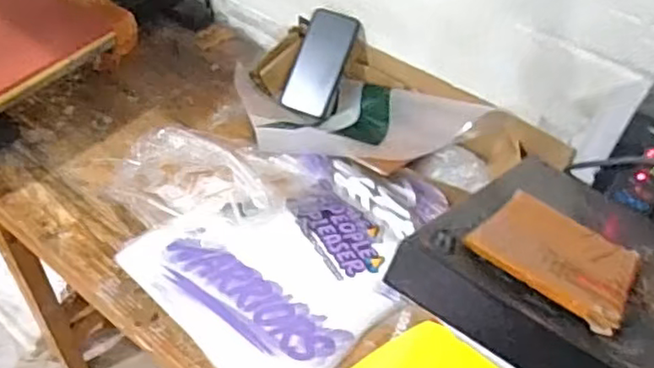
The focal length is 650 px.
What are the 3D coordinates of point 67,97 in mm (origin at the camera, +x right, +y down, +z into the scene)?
(-427, -142, 1032)

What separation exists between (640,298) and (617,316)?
0.090 metres

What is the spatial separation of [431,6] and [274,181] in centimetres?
33.8

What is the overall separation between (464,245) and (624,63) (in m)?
0.501

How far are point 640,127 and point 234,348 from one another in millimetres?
534

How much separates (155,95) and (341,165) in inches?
13.49

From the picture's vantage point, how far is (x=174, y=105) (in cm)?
105.5

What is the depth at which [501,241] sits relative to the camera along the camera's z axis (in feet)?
1.455

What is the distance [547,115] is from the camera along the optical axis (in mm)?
908

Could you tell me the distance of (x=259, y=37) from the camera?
115.9 centimetres

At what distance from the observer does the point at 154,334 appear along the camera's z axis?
77.6cm

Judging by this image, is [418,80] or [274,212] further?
[418,80]

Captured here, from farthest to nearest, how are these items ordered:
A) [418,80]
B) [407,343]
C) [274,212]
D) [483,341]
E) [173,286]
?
[418,80]
[274,212]
[173,286]
[407,343]
[483,341]

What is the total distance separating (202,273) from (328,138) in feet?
0.835

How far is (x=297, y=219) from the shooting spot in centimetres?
90.3

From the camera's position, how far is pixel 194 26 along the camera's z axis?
1170 millimetres

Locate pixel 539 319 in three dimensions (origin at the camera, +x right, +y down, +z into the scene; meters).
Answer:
(0.125, 0.080, 0.392)

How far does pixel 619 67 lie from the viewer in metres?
0.820

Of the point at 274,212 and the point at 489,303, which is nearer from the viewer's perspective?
the point at 489,303

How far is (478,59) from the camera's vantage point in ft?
3.035

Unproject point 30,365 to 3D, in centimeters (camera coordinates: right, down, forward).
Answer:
(-69.4, 42.3, 146.4)

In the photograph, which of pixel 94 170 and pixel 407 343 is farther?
pixel 94 170

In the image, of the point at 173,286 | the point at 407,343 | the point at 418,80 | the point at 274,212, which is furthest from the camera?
the point at 418,80
